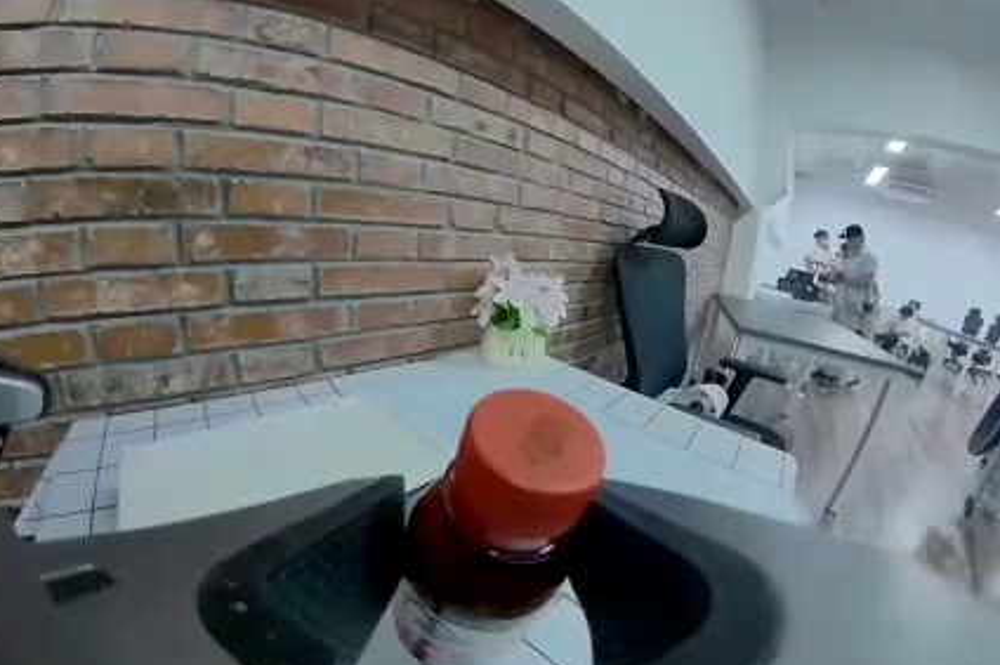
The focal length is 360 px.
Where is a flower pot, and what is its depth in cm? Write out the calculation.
Pixel: (508, 350)
Endpoints: (482, 346), (543, 346)
Apparent size = 543 − 482 = 61 px
Physical size ≈ 11.6 cm
Distance = focal length × physical size ÷ apparent size = 360 × 11.6 ÷ 61 = 68.5 cm
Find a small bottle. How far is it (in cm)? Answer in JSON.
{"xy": [487, 534], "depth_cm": 8.2}
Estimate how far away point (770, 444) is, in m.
0.98
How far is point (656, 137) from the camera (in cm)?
113.7
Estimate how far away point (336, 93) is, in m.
0.45
